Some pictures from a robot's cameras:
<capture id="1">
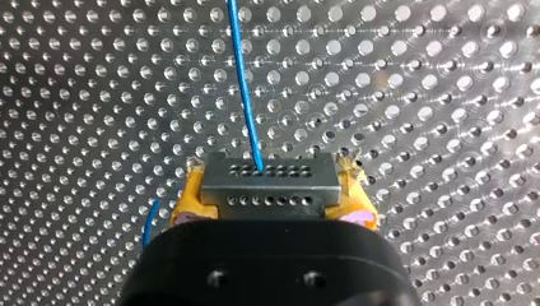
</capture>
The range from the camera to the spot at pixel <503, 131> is 23.8 centimeters.
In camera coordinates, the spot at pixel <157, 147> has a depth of 31.8 centimeters.
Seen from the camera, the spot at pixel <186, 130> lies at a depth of 30.1 centimeters.
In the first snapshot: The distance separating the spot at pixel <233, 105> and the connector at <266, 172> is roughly 16.7 centimeters.
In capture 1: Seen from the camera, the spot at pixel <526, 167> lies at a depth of 24.2 centimeters.
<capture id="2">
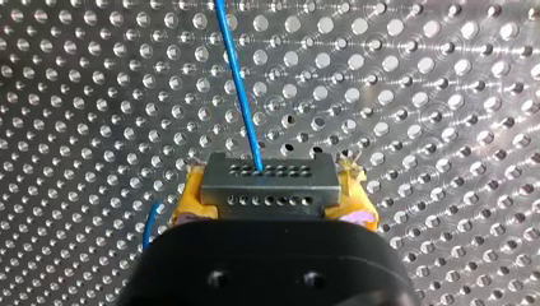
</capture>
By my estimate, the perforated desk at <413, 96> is 23.4 centimeters from the camera.
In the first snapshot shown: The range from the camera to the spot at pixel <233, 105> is 28.3 centimeters.
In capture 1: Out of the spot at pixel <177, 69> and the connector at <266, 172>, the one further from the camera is the spot at pixel <177, 69>.
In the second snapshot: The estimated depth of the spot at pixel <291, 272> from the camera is 7.7 centimeters.
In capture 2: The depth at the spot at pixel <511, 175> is 23.7 centimeters.
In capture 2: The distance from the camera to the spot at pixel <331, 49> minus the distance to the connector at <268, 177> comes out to 11.3 centimeters.
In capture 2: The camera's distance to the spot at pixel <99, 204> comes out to 32.2 centimeters.
